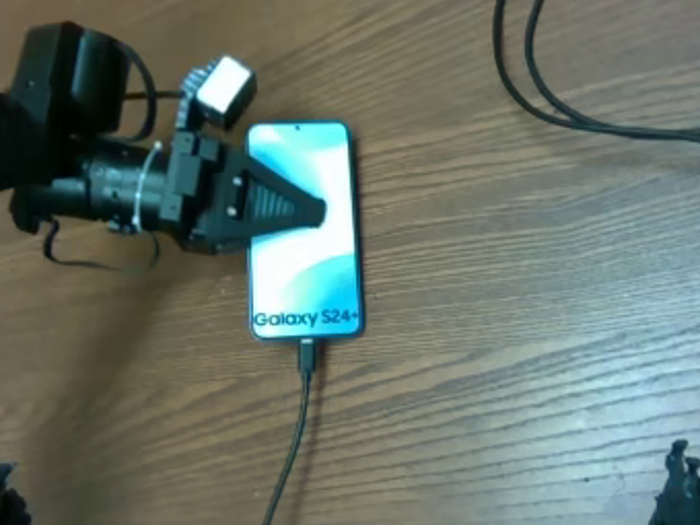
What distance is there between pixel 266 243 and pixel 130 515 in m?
0.236

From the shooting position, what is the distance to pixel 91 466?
1.757 feet

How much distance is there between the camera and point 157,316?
54.7 centimetres

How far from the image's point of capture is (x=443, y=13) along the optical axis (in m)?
0.502

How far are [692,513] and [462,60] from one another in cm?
43.7

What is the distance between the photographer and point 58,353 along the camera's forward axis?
0.588 meters

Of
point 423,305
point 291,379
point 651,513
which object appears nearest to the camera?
point 651,513

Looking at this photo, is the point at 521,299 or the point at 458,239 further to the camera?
the point at 458,239

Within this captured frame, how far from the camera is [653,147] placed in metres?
0.407

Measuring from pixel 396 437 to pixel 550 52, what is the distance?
27.6 centimetres

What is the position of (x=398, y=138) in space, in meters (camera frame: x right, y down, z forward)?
(0.035, -0.090, 0.489)

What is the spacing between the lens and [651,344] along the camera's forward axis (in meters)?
0.378

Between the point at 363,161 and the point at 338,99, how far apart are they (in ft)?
0.202

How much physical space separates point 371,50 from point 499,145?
0.140 m

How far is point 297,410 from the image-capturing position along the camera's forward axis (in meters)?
0.467

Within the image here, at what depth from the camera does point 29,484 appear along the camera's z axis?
56.0cm

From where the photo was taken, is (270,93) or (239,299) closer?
(239,299)

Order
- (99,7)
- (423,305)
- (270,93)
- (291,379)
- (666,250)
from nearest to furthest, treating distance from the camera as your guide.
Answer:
1. (666,250)
2. (423,305)
3. (291,379)
4. (270,93)
5. (99,7)

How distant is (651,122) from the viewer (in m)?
0.411

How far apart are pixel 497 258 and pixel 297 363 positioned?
0.519 ft

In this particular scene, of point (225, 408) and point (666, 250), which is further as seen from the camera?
point (225, 408)

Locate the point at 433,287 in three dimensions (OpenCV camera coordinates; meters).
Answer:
(0.055, 0.016, 0.446)

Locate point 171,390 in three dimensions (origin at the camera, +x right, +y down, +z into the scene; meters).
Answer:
(-0.139, 0.100, 0.520)
